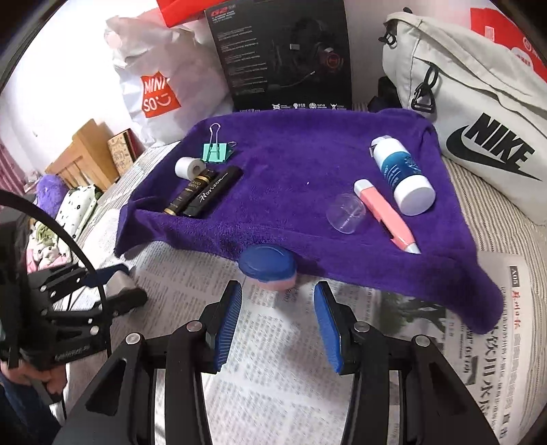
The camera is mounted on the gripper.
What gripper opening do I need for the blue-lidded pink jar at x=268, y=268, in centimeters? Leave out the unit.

3.6

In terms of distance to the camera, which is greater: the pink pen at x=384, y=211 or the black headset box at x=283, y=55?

black headset box

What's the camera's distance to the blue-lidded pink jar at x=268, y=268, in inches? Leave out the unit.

4.9

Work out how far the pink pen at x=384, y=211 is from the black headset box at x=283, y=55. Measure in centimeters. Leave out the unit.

27.2

